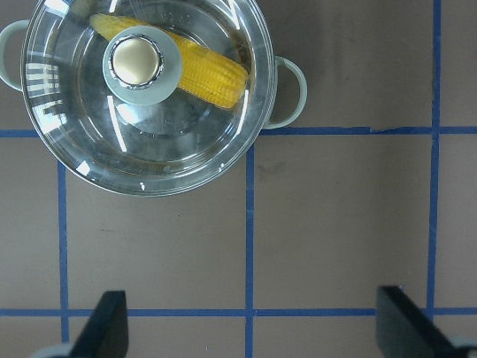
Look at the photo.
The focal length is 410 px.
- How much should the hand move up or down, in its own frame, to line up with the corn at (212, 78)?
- The TCP, moving up or down in the end effector's frame to center on the corn at (212, 78), needs to go 10.3 centimetres up.
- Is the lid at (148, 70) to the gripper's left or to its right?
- Relative to the gripper, the lid at (148, 70) is on the left.
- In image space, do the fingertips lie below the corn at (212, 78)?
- Yes.
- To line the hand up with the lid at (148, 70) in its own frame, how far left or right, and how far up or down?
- The in-plane displacement from the gripper axis to the lid at (148, 70) amounts to 6.9 centimetres left and 10.3 centimetres up.
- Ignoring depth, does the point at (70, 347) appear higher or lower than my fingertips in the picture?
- In the picture, the point at (70, 347) appears lower than the fingertips.
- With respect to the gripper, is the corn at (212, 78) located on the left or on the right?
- To grasp the corn at (212, 78), the jaws have to slide left.
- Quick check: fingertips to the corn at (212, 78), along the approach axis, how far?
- The along-axis distance from the fingertips to the corn at (212, 78) works out to 27.5 centimetres.
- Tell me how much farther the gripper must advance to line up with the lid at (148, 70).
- For the fingertips to be even with the lid at (148, 70), the arm must advance 17.9 centimetres.
